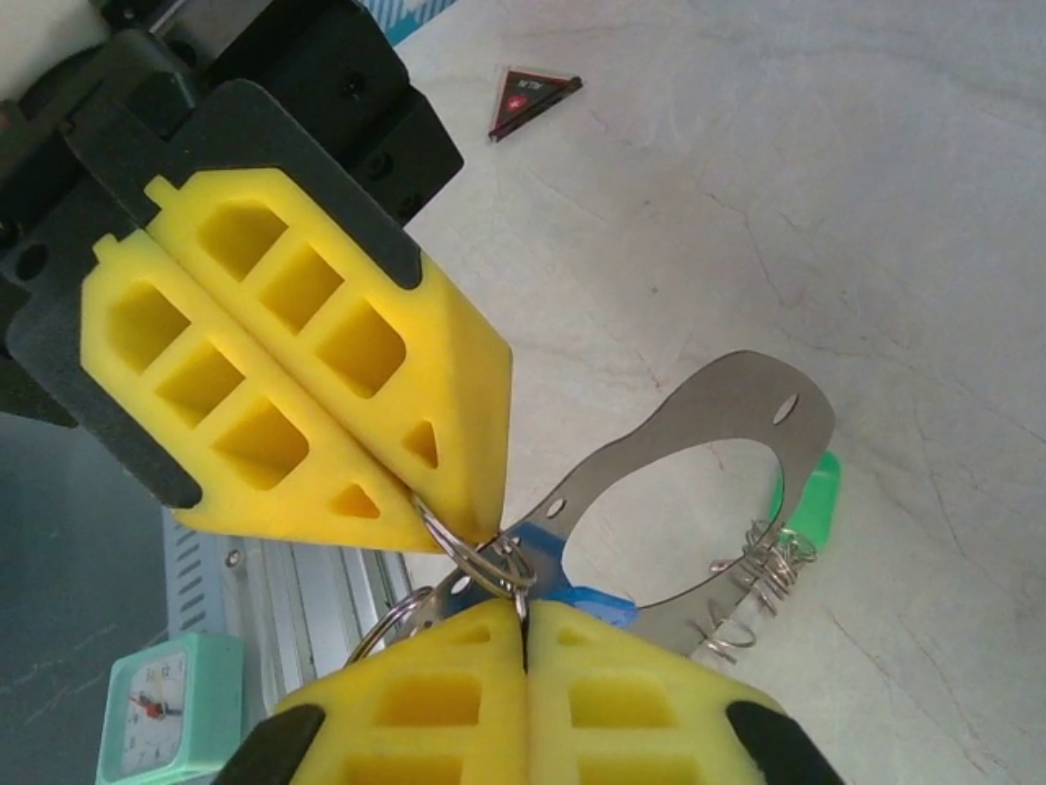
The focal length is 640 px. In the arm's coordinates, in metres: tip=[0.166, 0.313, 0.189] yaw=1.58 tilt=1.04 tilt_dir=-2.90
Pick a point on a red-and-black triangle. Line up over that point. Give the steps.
Red-and-black triangle: pixel (527, 98)
Going straight down, the gripper lands at: (704, 718)
Error right in the picture ~ -0.058 m
Error up in the picture ~ 0.375 m
Picture right, in the arm's axes = (cos(yaw), sin(yaw)) = (cos(1.58), sin(1.58)) = (-0.009, 1.000)
Picture up, in the arm's axes = (-sin(yaw), cos(yaw)) = (-1.000, -0.009)
Move = error right * picture right + error up * picture up = -0.058 * (-0.009, 1.000) + 0.375 * (-1.000, -0.009) = (-0.374, -0.061) m
New position = tip + move = (0.166, 0.313) + (-0.374, -0.061) = (-0.208, 0.252) m
Distance to move = sqrt((-0.374)**2 + (-0.061)**2) = 0.379 m
Lined up before moving (within 0.02 m)? 0.379 >= 0.02, so no
